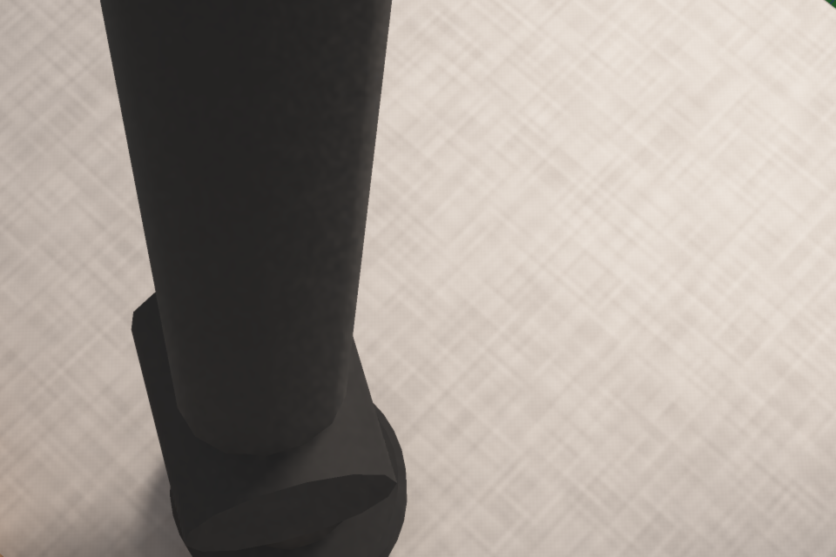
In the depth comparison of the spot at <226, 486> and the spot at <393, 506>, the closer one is the spot at <226, 486>.
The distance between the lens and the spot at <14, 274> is 90.8 centimetres.
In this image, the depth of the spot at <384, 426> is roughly 84.1 centimetres.
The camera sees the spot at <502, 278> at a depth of 90.5 centimetres.
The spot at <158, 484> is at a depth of 86.7 centimetres.
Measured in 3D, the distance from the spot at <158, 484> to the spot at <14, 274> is 14.4 centimetres.
